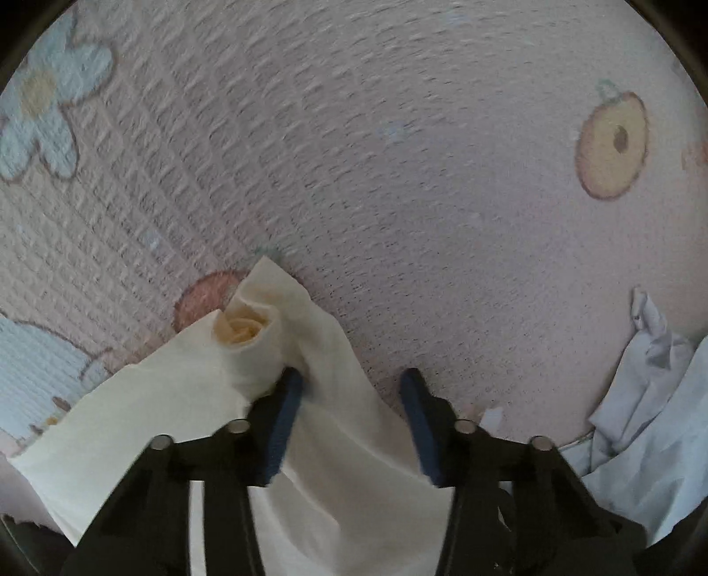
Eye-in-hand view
point (350, 410) depth: 10.9 cm
point (167, 367) camera distance: 10.1 cm
foreground pick, point (265, 451) vs point (283, 323): point (265, 451)
range point (167, 367) to point (200, 324): 3.4 cm
